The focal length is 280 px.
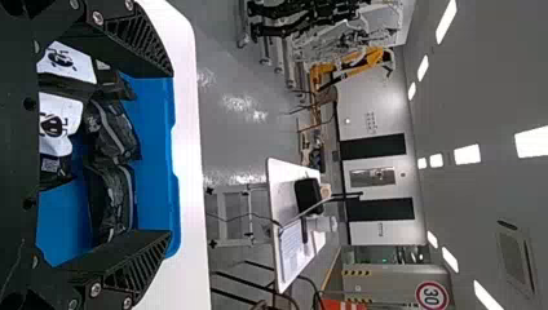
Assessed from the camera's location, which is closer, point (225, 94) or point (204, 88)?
point (204, 88)

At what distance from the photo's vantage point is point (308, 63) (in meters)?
5.775

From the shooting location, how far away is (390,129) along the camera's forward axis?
8.312 meters

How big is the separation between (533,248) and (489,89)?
1.990 meters

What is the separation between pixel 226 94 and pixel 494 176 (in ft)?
12.354

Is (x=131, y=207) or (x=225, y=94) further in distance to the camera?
(x=225, y=94)

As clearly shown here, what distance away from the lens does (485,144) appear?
395.8cm

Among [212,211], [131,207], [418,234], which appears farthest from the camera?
[418,234]

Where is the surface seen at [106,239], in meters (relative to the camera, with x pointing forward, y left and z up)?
(0.347, 0.210, -0.107)

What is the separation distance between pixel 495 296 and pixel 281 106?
428.8 centimetres

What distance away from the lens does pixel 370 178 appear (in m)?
8.550

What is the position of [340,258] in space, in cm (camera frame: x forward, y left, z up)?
(822.1, -195.1, -310.4)

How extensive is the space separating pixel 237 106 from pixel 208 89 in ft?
1.626

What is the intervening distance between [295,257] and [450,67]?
5.200 metres

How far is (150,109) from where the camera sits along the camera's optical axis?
0.445 metres

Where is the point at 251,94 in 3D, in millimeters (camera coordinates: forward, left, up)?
(3043, 249, 642)

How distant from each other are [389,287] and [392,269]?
446 mm

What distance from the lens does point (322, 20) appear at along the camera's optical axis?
9.970 feet

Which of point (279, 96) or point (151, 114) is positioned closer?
point (151, 114)

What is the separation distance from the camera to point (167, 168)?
43.4cm

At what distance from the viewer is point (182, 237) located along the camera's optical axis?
21.85 inches

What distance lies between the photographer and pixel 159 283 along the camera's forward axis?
1.589 feet

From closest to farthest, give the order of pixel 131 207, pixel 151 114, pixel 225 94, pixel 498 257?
pixel 131 207
pixel 151 114
pixel 225 94
pixel 498 257
